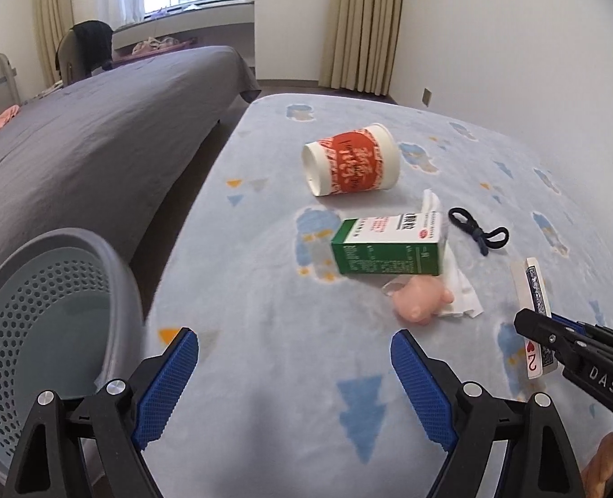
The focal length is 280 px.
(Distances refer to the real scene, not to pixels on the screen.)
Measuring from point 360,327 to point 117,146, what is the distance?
564mm

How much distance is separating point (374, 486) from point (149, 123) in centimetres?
74.0

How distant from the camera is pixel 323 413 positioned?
0.144 m

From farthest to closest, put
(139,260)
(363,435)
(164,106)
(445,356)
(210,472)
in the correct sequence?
(139,260)
(164,106)
(445,356)
(363,435)
(210,472)

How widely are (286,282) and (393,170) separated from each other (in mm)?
149

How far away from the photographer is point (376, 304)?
0.198 m

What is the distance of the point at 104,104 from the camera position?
480 millimetres

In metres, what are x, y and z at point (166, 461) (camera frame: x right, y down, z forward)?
(-0.081, 0.125, 0.111)

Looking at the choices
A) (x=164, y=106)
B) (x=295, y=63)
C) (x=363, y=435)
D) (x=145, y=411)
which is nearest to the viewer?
(x=145, y=411)

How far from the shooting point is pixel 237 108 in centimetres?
153.0

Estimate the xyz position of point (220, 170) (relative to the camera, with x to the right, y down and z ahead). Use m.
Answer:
(-0.099, -0.093, 0.302)

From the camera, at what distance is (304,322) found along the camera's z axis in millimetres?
185

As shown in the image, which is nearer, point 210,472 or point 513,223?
point 210,472

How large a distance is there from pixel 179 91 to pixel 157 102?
11.8 cm

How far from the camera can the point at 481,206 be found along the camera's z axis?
0.297m

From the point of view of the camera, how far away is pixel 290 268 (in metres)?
0.215

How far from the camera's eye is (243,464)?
0.388 ft

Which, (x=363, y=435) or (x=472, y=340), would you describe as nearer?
(x=363, y=435)

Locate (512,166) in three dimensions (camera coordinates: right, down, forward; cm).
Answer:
(39.9, -16.3, 40.6)

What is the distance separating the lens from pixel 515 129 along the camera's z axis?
0.651 meters

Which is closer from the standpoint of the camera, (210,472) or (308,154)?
(210,472)

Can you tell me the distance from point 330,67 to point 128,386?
2216 mm

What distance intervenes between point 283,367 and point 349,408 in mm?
49
